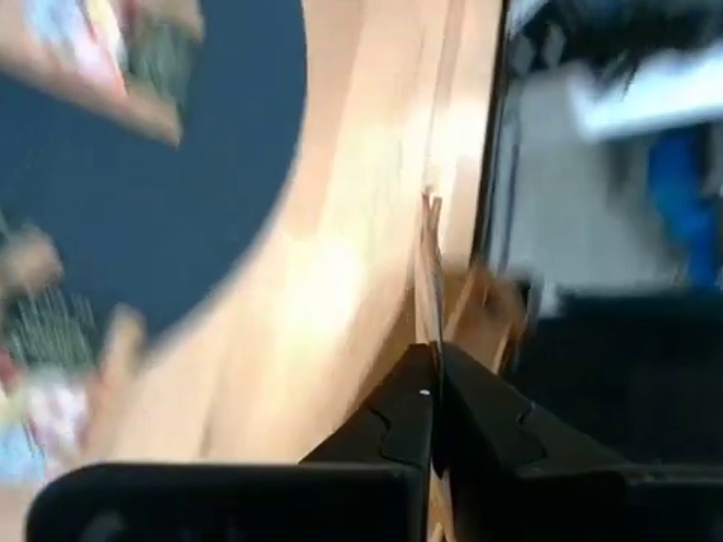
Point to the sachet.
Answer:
(428, 279)

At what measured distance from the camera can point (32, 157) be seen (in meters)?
0.192

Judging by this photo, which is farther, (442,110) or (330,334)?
(442,110)

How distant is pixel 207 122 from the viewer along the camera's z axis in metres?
0.248

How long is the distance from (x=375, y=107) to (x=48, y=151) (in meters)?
0.211

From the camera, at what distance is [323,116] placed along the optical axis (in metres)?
0.308

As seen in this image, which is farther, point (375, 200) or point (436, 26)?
point (436, 26)

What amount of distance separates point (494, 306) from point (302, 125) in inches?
8.41

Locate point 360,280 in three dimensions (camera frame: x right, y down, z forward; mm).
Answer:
(0, 7, 330)

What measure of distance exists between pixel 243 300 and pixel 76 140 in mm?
104

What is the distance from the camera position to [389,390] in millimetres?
77

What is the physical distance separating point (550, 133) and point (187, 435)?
2.563 m

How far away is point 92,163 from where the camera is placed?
208mm

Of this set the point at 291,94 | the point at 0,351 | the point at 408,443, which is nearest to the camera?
the point at 408,443

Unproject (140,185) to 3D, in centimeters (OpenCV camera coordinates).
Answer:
(-9.8, -3.8, 22.2)

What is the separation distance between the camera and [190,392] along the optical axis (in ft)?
0.780

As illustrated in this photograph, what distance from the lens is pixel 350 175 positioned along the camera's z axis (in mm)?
325

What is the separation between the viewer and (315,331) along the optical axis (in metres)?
0.299
